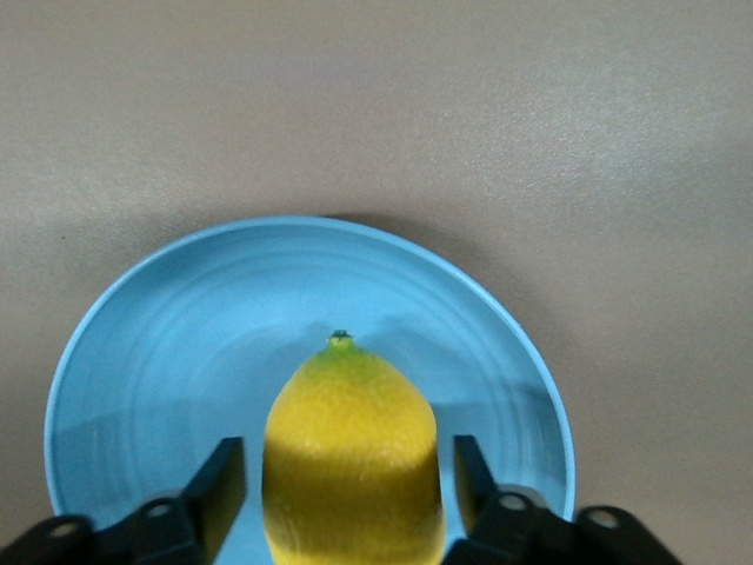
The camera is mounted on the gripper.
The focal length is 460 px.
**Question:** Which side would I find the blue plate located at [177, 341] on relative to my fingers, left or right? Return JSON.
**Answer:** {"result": "left"}

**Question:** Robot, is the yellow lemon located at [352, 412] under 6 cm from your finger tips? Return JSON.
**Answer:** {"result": true}

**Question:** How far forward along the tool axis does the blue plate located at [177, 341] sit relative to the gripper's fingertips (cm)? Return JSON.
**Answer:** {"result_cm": 2.6}

